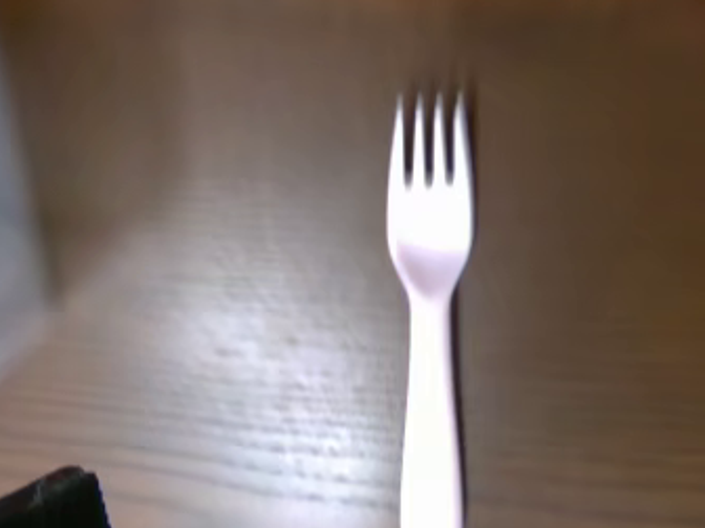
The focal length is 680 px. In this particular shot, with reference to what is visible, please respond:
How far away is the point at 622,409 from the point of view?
220mm

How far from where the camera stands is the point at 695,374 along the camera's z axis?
21.3 cm

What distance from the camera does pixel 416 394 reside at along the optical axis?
0.222 m

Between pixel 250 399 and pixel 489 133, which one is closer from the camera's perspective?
pixel 489 133

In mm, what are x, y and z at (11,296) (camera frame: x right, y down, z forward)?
(-113, 11, 235)

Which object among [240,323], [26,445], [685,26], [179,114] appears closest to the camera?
[685,26]

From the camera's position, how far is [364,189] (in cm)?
20.7

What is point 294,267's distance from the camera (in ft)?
0.718

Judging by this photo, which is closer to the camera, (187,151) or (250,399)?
(187,151)

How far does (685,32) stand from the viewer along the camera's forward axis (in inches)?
7.12

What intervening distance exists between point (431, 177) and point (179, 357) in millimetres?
105

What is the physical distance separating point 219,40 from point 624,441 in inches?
7.15

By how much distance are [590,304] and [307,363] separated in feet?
0.310

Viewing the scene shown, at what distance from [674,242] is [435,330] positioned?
3.08 inches

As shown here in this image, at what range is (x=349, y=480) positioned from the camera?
243mm

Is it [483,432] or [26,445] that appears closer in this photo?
[483,432]

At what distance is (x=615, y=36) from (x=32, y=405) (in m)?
0.227

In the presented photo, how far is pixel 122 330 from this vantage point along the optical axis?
234 mm

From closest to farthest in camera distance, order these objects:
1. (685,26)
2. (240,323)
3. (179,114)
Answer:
(685,26) < (179,114) < (240,323)

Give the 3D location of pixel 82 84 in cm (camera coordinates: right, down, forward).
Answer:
(-7.9, -5.3, 20.8)

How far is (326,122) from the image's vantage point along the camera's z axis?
202mm

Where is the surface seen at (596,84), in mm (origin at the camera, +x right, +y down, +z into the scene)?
(69, -51, 188)

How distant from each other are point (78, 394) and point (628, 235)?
192 millimetres
